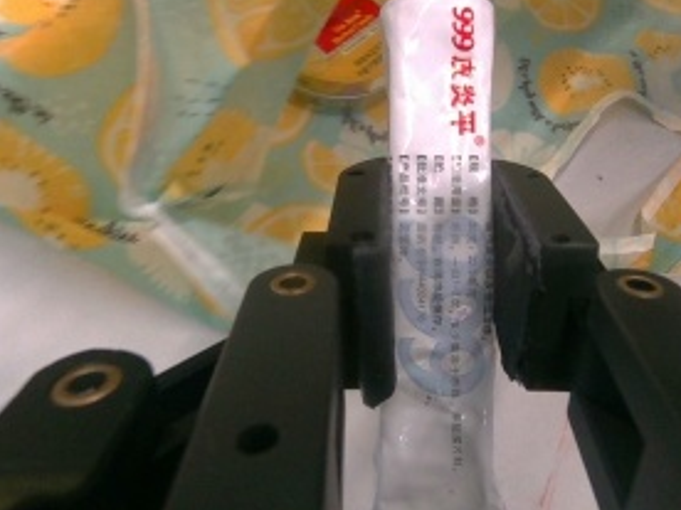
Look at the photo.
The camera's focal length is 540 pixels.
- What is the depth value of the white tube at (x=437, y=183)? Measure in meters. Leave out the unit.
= 0.095
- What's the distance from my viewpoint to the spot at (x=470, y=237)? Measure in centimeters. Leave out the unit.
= 9.7
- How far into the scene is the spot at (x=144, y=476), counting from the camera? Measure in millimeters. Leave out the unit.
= 64
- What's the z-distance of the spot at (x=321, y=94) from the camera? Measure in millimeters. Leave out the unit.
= 222
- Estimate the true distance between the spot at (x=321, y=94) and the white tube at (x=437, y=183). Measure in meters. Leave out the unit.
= 0.140
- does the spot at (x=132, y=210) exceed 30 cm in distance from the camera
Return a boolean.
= False
